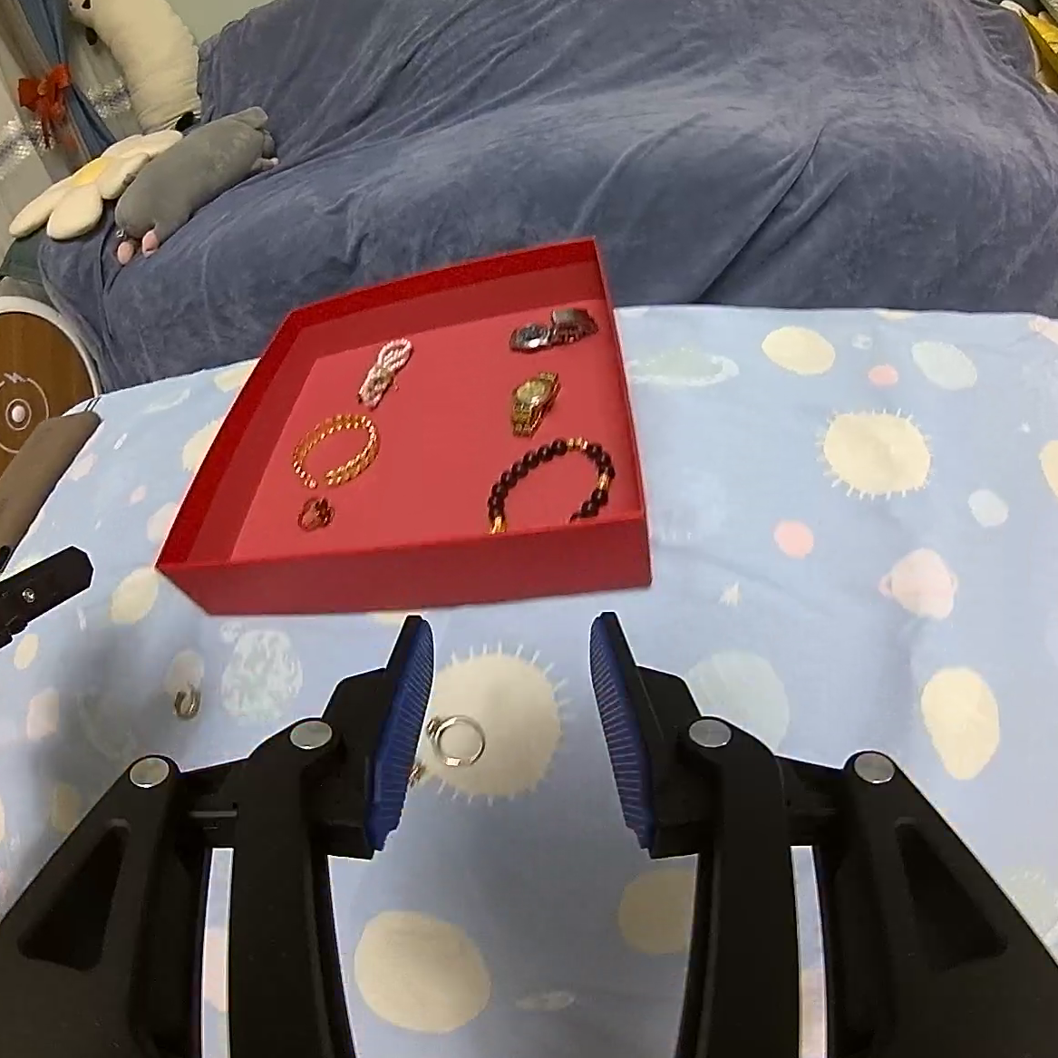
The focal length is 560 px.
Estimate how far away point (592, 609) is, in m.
0.23
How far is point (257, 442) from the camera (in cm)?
34.6
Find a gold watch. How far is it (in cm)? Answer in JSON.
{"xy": [536, 394], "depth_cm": 30.9}
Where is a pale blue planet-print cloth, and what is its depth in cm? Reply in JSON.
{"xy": [944, 542], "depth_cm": 19.9}
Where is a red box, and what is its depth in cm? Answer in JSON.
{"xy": [319, 350], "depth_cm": 42.2}
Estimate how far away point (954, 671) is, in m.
0.16
